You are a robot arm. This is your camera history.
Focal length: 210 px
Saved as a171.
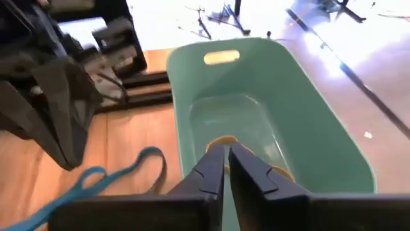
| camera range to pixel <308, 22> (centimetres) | 236 |
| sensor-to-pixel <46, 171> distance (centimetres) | 31 |
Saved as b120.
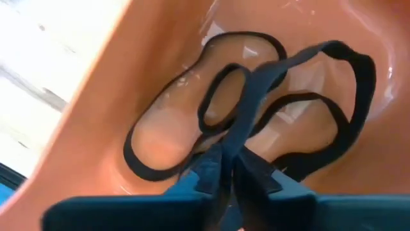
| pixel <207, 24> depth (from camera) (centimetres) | 15 |
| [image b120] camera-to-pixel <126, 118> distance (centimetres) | 16 |
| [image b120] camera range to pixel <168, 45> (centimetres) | 14 |
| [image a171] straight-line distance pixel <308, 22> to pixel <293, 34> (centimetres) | 37 |
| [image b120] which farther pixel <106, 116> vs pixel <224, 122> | pixel <224, 122> |
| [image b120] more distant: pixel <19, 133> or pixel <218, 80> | pixel <19, 133> |
